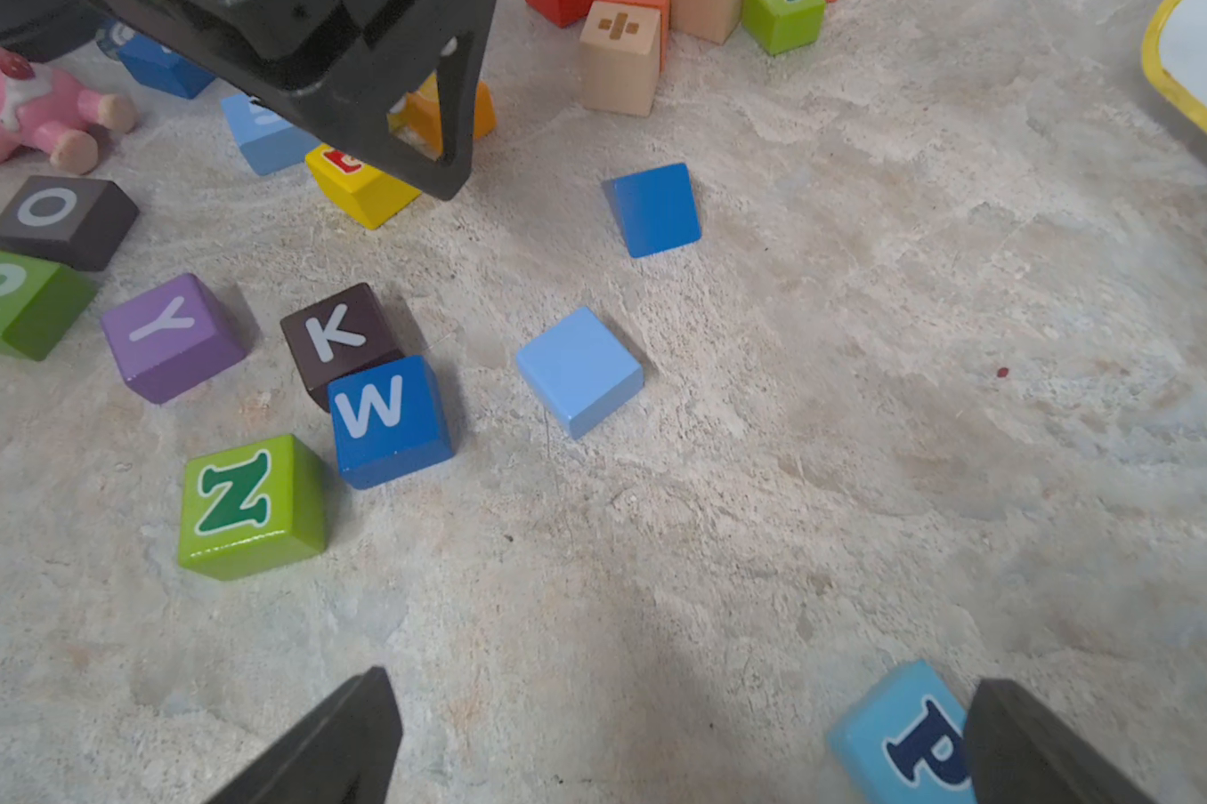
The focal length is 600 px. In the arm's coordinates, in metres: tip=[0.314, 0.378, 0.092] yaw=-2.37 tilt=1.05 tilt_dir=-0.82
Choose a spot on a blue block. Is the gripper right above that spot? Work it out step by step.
Blue block: at (581, 370)
Going straight down, the gripper lands at: (667, 744)
Gap right in the picture ≈ -0.030 m
Gap up in the picture ≈ 0.098 m
Picture right, in the arm's axes = (cos(yaw), sin(yaw)) = (cos(-2.37), sin(-2.37)) = (-0.717, -0.697)
Picture up, in the arm's axes = (-sin(yaw), cos(yaw)) = (0.697, -0.717)
Move = gap right × picture right + gap up × picture up = -0.030 × (-0.717, -0.697) + 0.098 × (0.697, -0.717) = (0.090, -0.049) m
New position = tip + move = (0.314, 0.378) + (0.090, -0.049) = (0.404, 0.329) m
Length of the move = √(0.090² + (-0.049)²) = 0.102 m
Lined up (within 0.02 m)? 0.102 ≥ 0.02, so no
